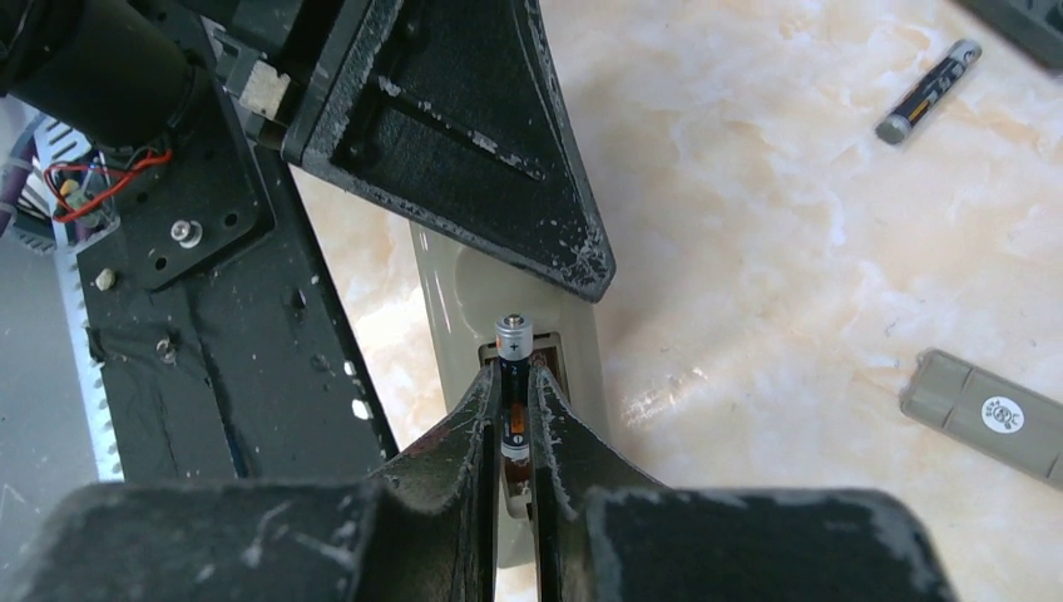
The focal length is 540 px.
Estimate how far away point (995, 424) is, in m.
0.167
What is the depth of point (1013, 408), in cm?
16.7
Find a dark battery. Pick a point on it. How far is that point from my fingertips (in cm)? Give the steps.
Where the fingertips would meet: pixel (517, 379), depth ~ 14.9 cm
Dark battery: pixel (909, 112), depth ~ 18.9 cm
Ahead = object depth - fingertip depth = 18.9 - 14.9 = 4.0 cm
Right of the fingertips ~ 13.7 cm
Down from the fingertips ~ -8.8 cm
Straight-line distance = sqrt(ahead**2 + right**2 + down**2) = sqrt(4.0**2 + 13.7**2 + (-8.8)**2) = 16.8 cm
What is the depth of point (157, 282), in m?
0.248
